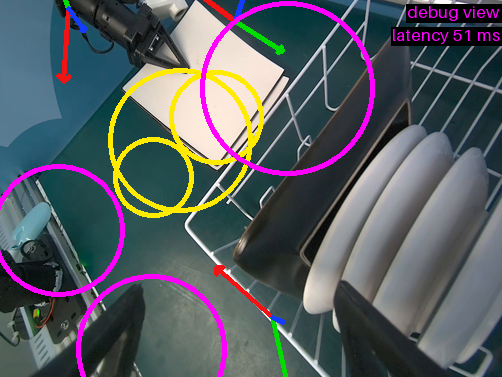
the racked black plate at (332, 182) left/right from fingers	6.9 centimetres to the right
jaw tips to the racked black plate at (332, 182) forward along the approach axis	6.3 centimetres
